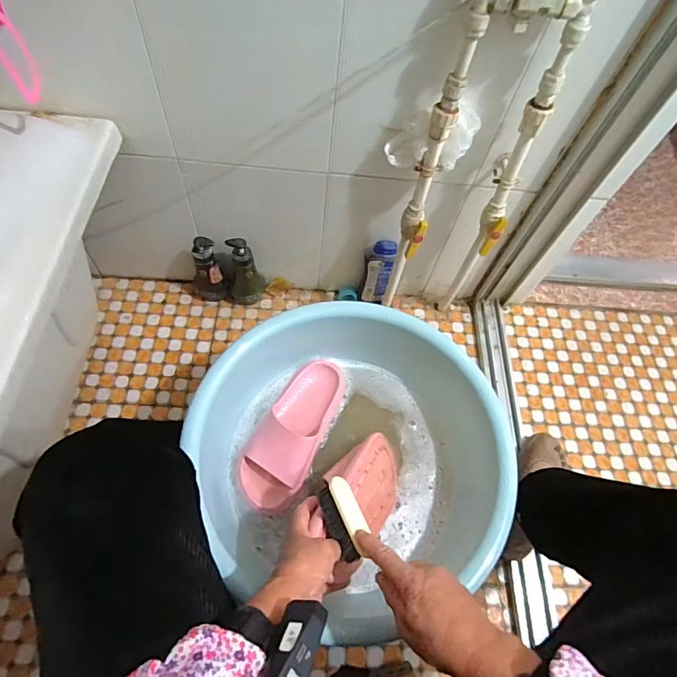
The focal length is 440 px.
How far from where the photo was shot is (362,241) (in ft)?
2.945

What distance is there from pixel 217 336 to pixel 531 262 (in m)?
0.694

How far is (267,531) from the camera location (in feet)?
2.083

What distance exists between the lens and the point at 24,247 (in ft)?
1.616

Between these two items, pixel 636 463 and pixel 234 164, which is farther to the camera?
pixel 636 463

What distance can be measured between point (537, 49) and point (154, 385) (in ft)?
2.854

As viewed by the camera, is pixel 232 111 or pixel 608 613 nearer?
pixel 608 613

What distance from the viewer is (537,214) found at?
79.2 centimetres

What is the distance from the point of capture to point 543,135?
2.233 ft

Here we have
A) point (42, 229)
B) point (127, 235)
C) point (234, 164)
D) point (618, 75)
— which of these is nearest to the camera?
point (42, 229)

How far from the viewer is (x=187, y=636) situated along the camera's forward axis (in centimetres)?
34.2

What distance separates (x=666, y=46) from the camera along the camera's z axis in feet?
1.716

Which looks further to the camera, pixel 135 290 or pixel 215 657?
pixel 135 290

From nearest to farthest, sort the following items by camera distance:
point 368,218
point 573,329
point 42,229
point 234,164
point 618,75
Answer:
point 42,229
point 618,75
point 234,164
point 368,218
point 573,329

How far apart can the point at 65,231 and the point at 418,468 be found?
0.596 meters

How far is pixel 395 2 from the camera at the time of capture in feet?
1.662

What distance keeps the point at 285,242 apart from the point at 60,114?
0.456m

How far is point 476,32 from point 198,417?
1.879 feet

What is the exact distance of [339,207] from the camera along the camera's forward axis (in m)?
0.811

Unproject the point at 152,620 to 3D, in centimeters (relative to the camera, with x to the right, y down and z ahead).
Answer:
(-14.5, 22.0, 34.1)

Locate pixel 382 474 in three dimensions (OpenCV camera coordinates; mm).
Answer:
(67, 208, 664)

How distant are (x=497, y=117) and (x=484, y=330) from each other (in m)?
0.481

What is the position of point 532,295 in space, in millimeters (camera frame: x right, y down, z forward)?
(479, -106, 1075)
